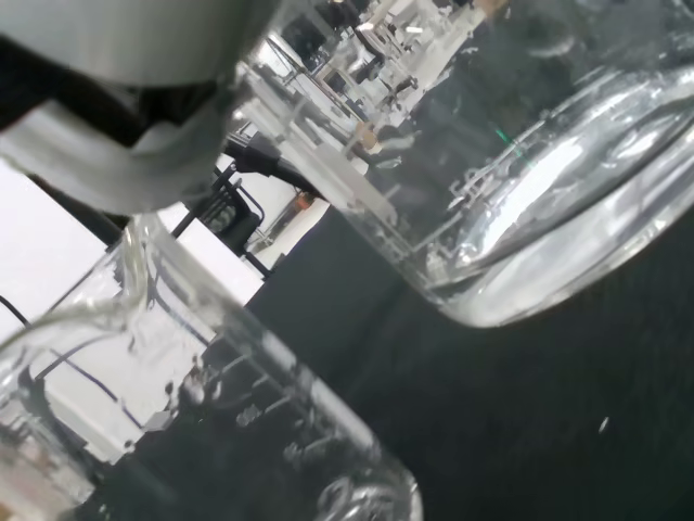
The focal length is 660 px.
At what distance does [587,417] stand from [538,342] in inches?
1.53

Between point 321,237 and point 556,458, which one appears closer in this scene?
point 556,458

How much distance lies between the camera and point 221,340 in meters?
0.14

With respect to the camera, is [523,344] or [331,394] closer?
[331,394]

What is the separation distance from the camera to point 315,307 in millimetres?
382

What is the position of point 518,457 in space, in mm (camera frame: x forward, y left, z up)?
(157, -40, -46)

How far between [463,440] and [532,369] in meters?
0.03

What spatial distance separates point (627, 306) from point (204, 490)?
0.11 metres

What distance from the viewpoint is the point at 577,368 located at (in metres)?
0.17

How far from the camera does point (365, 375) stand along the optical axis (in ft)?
0.84

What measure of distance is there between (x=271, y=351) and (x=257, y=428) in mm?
17

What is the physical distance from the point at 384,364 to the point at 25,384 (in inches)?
5.84

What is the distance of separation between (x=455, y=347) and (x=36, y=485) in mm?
133

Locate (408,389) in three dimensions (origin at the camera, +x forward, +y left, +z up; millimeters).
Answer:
(223, -20, -43)

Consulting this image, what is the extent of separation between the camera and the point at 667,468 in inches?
4.91

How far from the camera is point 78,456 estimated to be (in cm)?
12.9

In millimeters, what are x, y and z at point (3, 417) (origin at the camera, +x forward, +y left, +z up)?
(124, 64, -29)

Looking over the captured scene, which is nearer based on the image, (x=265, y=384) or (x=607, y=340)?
(x=265, y=384)

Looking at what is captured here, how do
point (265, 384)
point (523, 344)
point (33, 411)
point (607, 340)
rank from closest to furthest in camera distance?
point (33, 411), point (265, 384), point (607, 340), point (523, 344)

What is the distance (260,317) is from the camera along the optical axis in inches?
18.23

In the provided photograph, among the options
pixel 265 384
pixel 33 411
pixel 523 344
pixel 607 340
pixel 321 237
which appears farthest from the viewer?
pixel 321 237

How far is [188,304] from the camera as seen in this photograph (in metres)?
0.14

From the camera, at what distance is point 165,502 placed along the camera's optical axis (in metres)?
0.14
